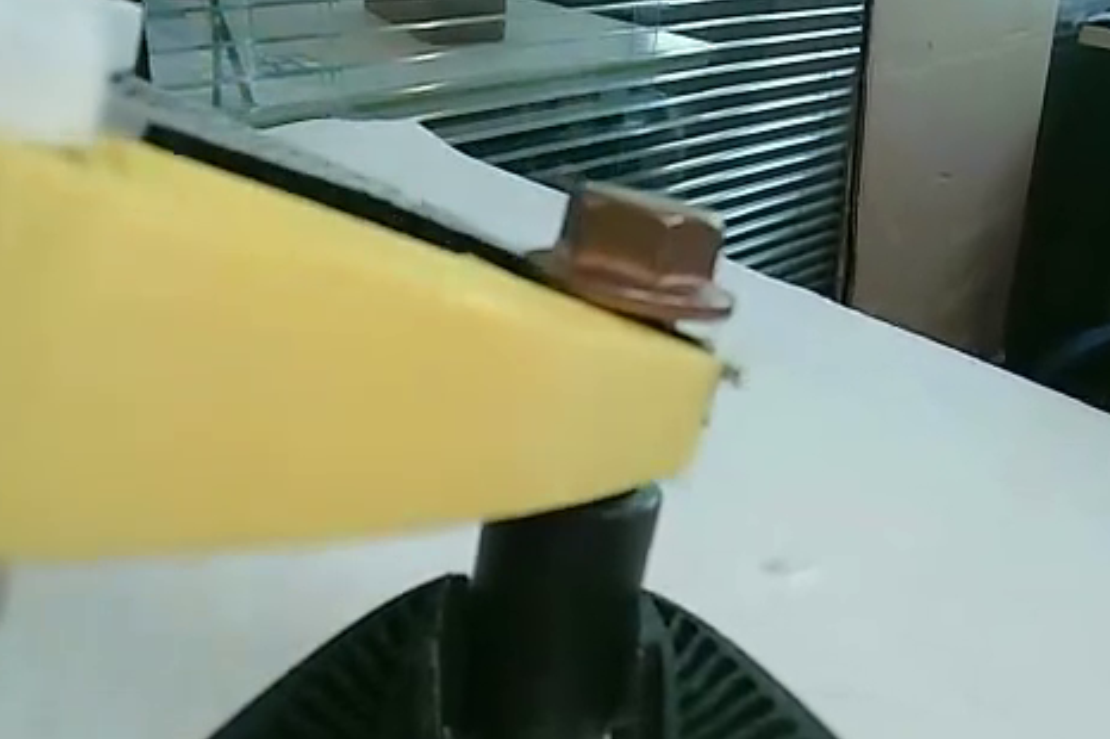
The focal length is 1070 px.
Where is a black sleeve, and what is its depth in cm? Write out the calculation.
Pixel: (551, 668)
Opposite edges: (445, 626), (639, 652)
Span in pixels = sqrt((639 - 445)^2 + (652 - 626)^2) = 196 px
Physical span: about 2.3 cm
Distance from the camera = focal length * physical span / span in pixels = 1070 * 2.3 / 196 = 12.6 cm
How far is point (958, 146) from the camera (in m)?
1.630
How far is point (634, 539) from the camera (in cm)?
12.0
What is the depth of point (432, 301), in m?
0.079
